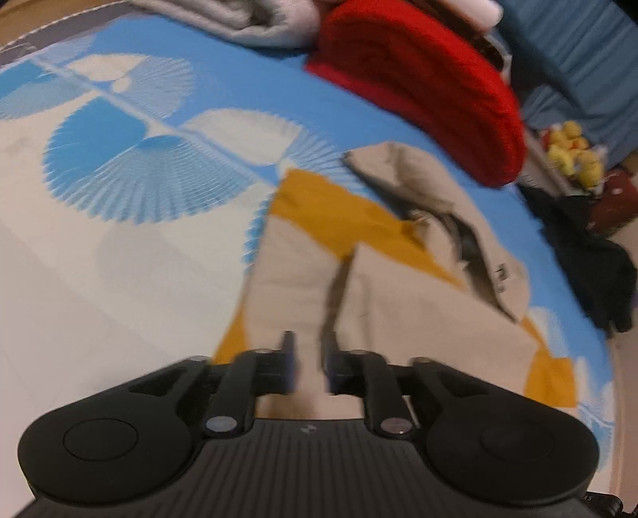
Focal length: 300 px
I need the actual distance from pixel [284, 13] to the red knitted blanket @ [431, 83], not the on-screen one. 33.9 cm
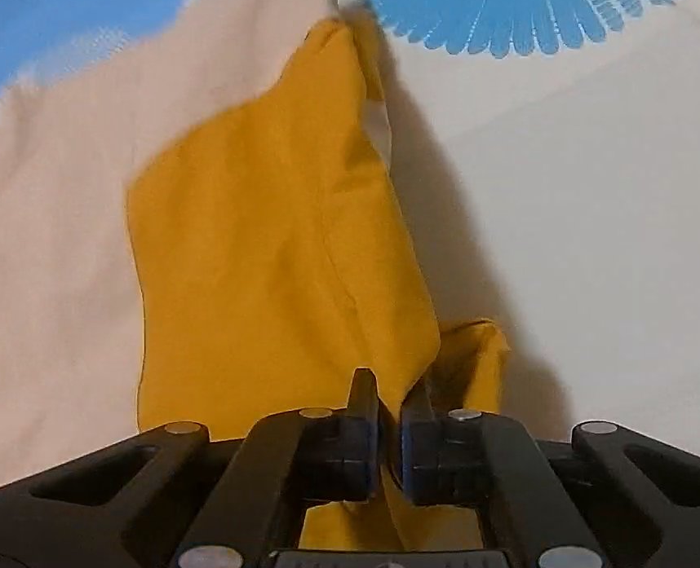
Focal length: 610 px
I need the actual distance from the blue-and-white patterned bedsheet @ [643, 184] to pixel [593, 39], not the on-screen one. 10.6 cm
